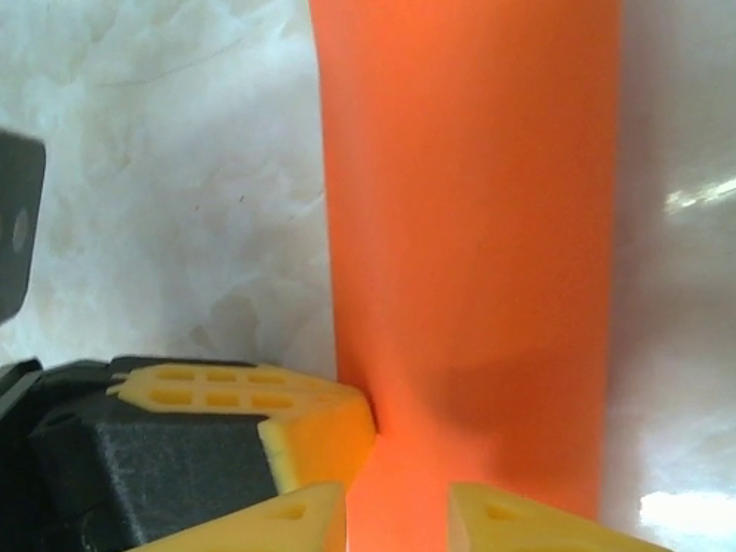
Operator: Find the distance between point (145, 197) and the camera.
[A] 44.3 centimeters [B] 21.0 centimeters
Robot: B
Operator: Find the distance between point (172, 385) and the camera.
[A] 14.5 centimeters [B] 7.5 centimeters
Robot: A
Operator: Find the distance between point (687, 458) and the camera.
[A] 18.2 centimeters [B] 11.2 centimeters
Robot: B
Operator: Find the distance between point (36, 210) and the camera.
[A] 24.8 centimeters [B] 12.4 centimeters [C] 6.2 centimeters [D] 49.6 centimeters
Robot: B
Operator: Find the distance between point (440, 508) and the camera.
[A] 24.0 centimeters [B] 39.1 centimeters [C] 9.0 centimeters [D] 14.7 centimeters
Robot: D
Operator: Find the distance between point (366, 332) and the camera.
[A] 71.8 centimeters [B] 33.3 centimeters [C] 15.5 centimeters
Robot: C
Operator: what is distance of point (230, 428) to the camera
[A] 32.4 centimeters [B] 7.5 centimeters [C] 12.2 centimeters [D] 19.8 centimeters
Robot: C
